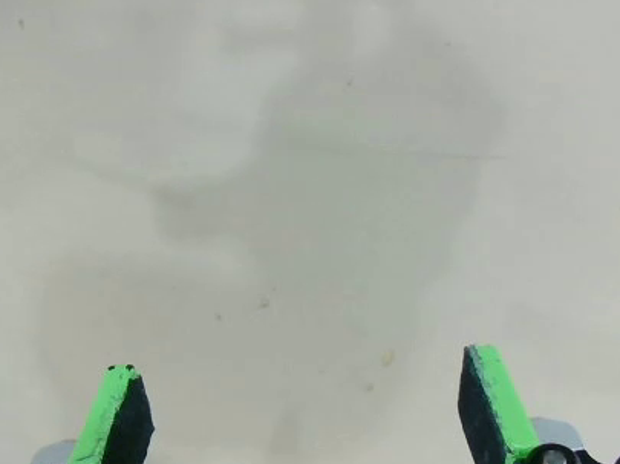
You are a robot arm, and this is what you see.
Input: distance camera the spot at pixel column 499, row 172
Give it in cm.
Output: approx. 27.9 cm
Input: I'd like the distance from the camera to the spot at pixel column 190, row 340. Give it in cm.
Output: approx. 30.0 cm
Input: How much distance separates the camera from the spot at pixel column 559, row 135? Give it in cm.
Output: approx. 27.4 cm
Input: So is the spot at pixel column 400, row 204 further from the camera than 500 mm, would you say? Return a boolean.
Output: false
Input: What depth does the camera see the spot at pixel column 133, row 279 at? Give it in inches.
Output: approx. 11.3 in
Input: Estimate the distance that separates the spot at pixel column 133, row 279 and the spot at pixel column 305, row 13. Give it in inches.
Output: approx. 6.4 in
